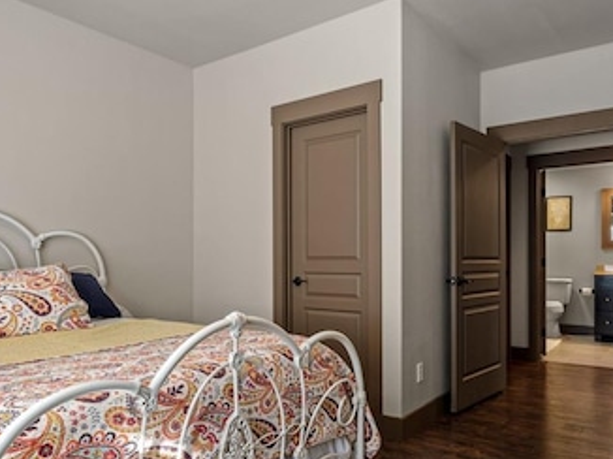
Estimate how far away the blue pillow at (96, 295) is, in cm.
297.5
